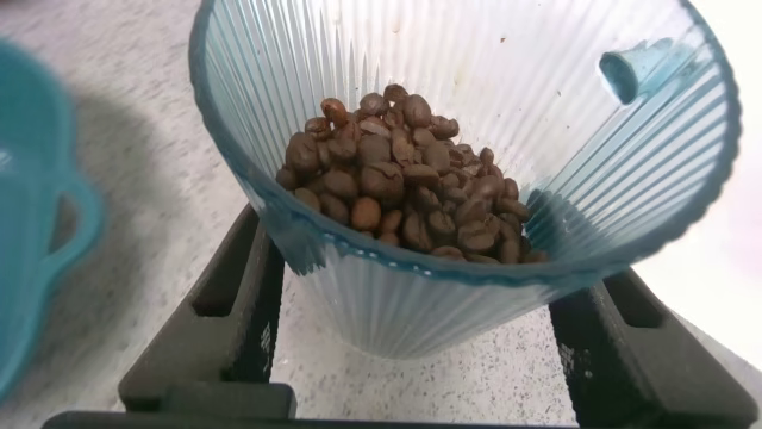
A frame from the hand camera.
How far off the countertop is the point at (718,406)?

It's 22.3 centimetres up.

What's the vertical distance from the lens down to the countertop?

It's 27.0 centimetres up.

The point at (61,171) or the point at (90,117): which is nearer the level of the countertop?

It's the point at (90,117).

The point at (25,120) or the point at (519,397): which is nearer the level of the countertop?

It's the point at (519,397).

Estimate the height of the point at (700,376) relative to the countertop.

Its height is 22.0 centimetres.

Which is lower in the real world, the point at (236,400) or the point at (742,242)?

It's the point at (742,242).

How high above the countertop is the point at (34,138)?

Its height is 2.8 centimetres.

